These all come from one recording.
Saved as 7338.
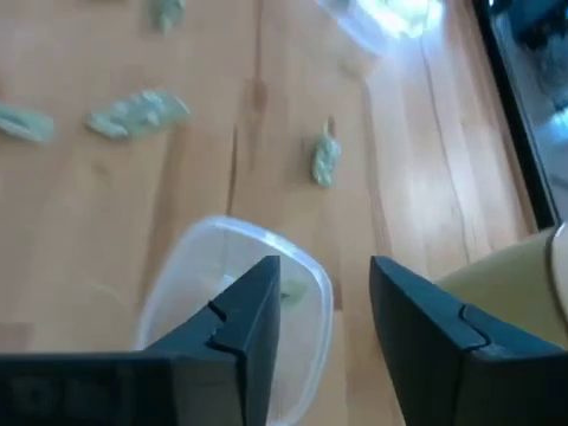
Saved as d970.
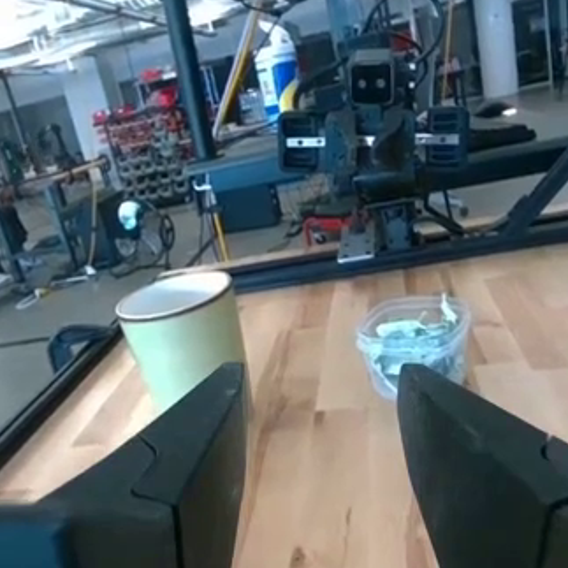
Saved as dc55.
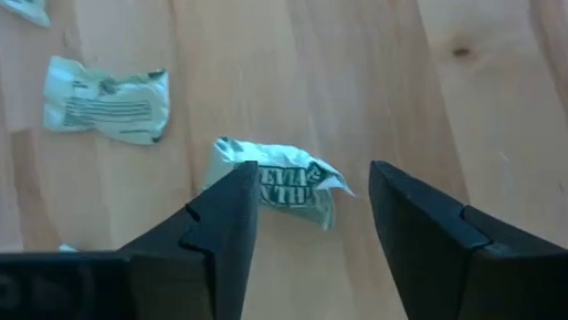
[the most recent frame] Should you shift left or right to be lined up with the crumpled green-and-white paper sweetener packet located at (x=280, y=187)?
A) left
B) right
A
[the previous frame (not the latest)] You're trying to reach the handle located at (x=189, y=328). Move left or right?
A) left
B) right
A
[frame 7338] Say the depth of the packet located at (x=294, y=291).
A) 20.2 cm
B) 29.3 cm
A
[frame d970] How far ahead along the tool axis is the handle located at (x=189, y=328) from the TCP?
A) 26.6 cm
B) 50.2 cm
A
